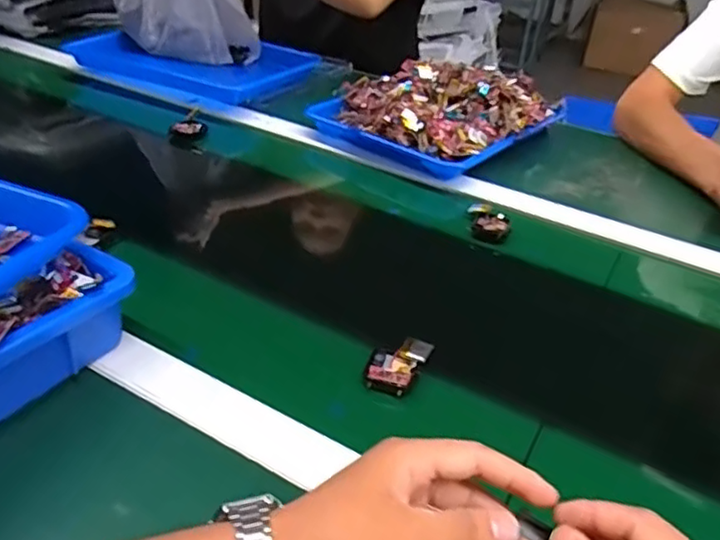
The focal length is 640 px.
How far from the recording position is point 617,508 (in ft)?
0.983

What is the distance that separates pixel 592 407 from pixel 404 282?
18.21 inches

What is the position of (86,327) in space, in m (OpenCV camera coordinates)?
(-0.180, 0.038, 0.422)

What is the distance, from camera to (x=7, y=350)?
37.5 centimetres

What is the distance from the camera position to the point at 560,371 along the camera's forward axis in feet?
4.348

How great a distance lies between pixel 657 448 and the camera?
108.0 centimetres

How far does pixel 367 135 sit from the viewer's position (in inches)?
30.79

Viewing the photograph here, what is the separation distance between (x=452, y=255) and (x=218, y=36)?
25.61 inches

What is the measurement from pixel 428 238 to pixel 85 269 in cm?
95.9

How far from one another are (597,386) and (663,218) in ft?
2.055

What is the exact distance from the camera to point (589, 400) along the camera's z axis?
1.296 meters

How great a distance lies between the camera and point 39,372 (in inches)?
15.98

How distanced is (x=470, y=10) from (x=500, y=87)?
0.907 metres

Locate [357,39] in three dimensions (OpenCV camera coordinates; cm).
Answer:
(-0.5, -41.1, 114.0)

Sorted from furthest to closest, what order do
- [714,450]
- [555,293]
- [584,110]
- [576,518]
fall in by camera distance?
[584,110] > [555,293] > [714,450] > [576,518]

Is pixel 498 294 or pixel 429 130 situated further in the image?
pixel 498 294

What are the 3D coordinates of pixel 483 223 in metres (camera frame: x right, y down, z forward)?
(0.128, -0.048, 0.663)

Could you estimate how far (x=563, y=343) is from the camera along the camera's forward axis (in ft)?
4.345

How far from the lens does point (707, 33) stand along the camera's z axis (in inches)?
33.50

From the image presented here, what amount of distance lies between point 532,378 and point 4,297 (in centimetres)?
114.9

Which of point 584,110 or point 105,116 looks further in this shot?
point 584,110

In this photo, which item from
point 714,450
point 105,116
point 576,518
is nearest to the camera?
point 576,518

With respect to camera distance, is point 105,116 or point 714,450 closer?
point 714,450
